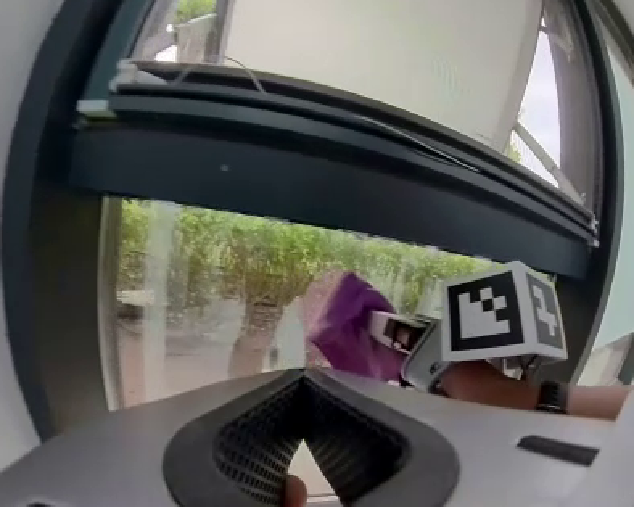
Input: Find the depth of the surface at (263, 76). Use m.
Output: Around 0.171 m.
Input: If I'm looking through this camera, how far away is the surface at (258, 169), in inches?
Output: Roughly 7.7 in from the viewpoint.
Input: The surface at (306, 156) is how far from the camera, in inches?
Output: It's roughly 8.0 in from the lens.
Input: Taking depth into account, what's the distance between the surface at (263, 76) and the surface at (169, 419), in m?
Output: The distance is about 0.228 m.
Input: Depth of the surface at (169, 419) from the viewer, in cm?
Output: The camera is 5.9 cm from the surface at (169, 419).
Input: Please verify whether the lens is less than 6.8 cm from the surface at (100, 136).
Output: No.
